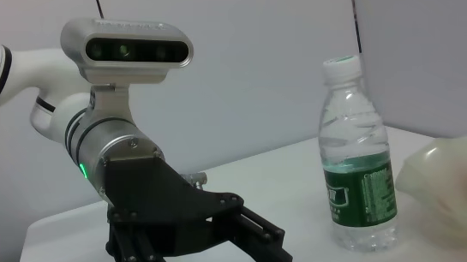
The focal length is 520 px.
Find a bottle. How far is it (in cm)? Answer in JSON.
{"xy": [357, 168], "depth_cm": 46.2}
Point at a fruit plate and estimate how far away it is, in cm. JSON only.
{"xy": [437, 184], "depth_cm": 52.6}
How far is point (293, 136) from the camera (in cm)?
91.4
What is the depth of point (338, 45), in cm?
88.7
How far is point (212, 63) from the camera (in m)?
0.848
